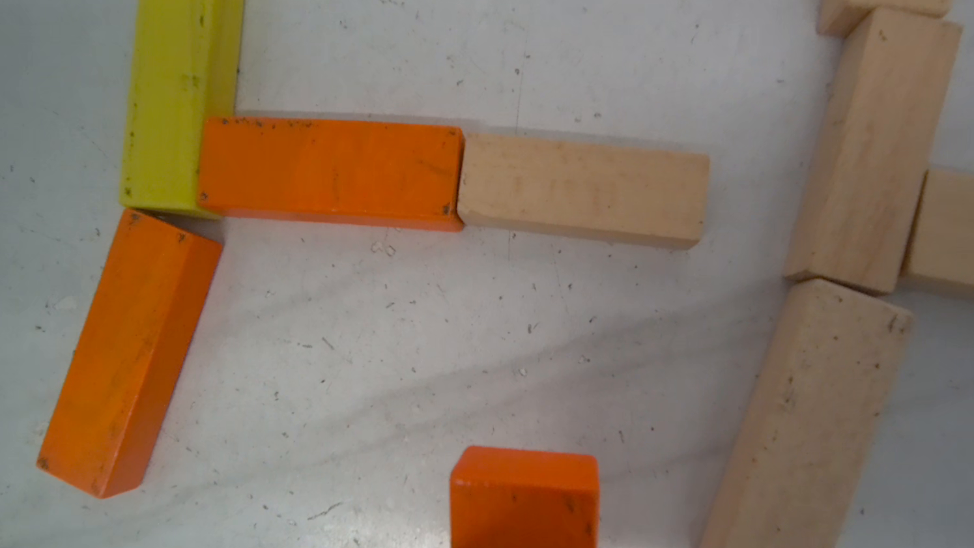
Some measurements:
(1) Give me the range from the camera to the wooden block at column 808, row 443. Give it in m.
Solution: 0.125 metres.
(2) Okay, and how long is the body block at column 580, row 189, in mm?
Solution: 76 millimetres.
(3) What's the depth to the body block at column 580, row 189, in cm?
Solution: 13.6 centimetres.
